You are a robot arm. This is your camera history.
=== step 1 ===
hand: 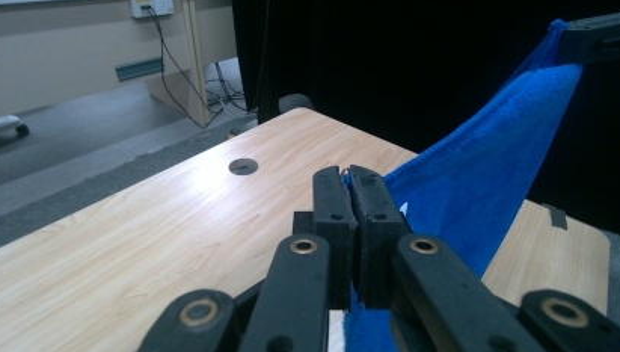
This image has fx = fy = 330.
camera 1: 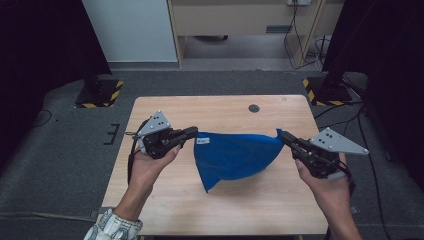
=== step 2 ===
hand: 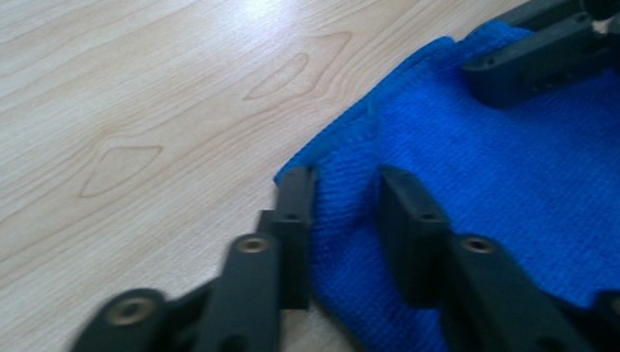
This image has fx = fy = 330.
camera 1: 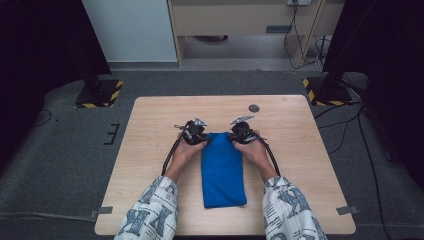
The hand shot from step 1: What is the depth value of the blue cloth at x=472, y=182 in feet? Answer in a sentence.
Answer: It's 0.6ft away.
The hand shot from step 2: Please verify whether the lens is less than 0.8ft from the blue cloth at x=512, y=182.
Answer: yes
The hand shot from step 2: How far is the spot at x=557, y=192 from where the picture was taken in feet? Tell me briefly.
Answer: Approximately 0.3ft.
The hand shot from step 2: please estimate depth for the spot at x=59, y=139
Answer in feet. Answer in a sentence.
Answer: It's about 0.4ft away.
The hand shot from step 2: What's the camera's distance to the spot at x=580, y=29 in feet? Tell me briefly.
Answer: Close to 0.3ft.
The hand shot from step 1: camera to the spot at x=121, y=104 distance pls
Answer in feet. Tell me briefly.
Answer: 6.2ft.
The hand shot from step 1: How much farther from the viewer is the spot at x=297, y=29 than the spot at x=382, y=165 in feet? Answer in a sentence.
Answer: That's about 3.3ft.
